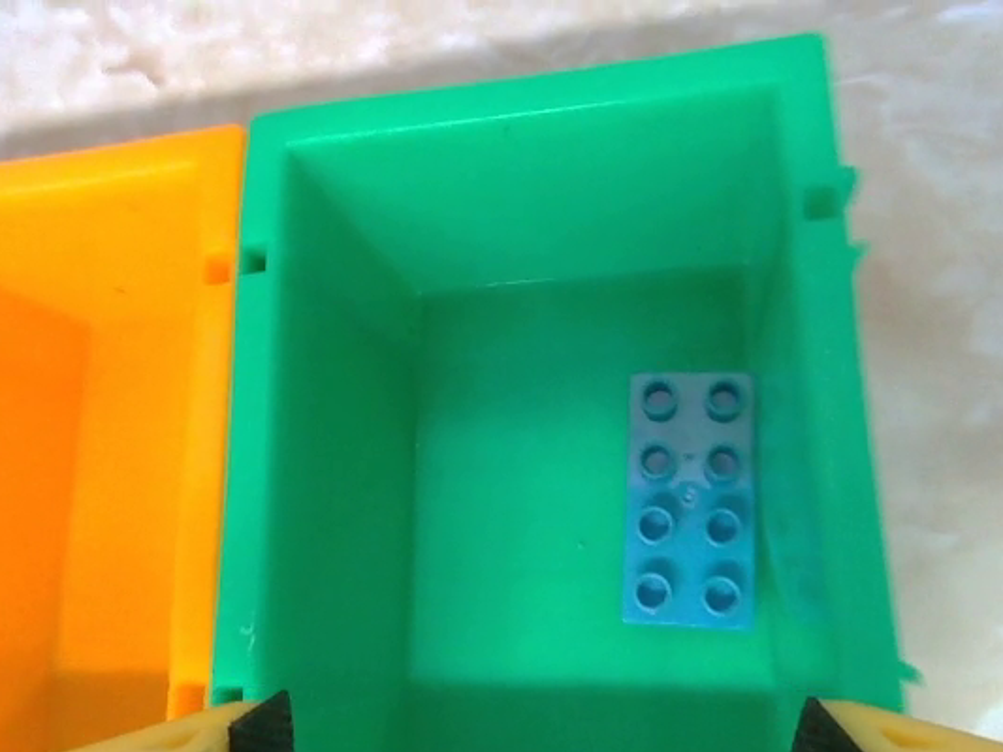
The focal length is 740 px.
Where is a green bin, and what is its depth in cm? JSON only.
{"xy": [537, 94], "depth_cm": 14.7}
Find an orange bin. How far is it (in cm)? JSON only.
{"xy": [47, 376], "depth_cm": 23.3}
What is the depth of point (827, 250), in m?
0.129
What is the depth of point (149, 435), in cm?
24.1
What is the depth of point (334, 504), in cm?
16.7
